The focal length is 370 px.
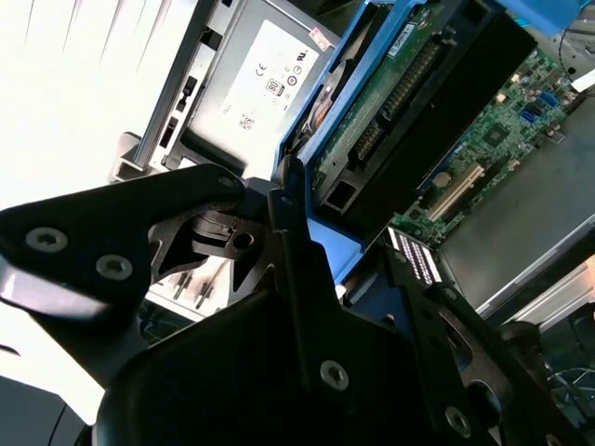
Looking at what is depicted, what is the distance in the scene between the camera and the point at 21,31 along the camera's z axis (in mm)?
401

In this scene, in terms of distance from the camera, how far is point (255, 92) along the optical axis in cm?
26.7

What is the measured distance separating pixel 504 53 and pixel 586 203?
0.305 metres

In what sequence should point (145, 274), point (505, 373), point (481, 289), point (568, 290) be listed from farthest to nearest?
point (568, 290), point (481, 289), point (505, 373), point (145, 274)

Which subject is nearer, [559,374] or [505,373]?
[505,373]

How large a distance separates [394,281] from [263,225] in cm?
4.4

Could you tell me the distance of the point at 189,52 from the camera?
245 millimetres

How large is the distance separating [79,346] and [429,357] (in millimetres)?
71

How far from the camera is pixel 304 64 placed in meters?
0.255

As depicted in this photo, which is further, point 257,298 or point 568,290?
point 568,290

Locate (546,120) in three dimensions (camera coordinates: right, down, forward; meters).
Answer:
(0.276, -0.111, 0.401)

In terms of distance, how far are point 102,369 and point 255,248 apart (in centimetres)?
5.7

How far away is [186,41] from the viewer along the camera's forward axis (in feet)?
0.788

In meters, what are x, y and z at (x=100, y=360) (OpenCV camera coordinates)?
(-0.034, 0.024, 0.063)

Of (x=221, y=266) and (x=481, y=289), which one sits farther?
(x=221, y=266)

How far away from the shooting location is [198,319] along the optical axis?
615mm

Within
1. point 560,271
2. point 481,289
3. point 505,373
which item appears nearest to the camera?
point 505,373

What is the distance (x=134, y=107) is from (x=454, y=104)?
42.2 centimetres

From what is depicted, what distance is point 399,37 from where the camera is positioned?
0.123 metres

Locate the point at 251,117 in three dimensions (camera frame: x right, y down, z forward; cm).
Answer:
(-3.4, -7.8, 27.7)

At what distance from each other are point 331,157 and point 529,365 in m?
0.588

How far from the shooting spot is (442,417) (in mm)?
70

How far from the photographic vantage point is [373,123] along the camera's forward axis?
11.8cm
